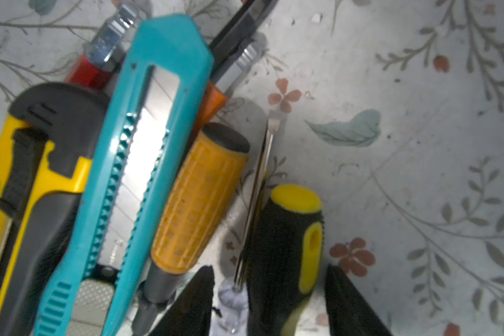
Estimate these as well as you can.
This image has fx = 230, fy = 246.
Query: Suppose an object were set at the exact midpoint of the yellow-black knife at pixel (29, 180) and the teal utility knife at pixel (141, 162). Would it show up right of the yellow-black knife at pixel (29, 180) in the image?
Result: Yes.
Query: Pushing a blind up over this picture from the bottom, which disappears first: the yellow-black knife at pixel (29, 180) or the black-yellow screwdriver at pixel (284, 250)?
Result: The black-yellow screwdriver.
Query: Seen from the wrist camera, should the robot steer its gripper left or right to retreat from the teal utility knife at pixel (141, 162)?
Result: Right.
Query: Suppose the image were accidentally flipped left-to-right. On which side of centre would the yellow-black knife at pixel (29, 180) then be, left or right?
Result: Right.
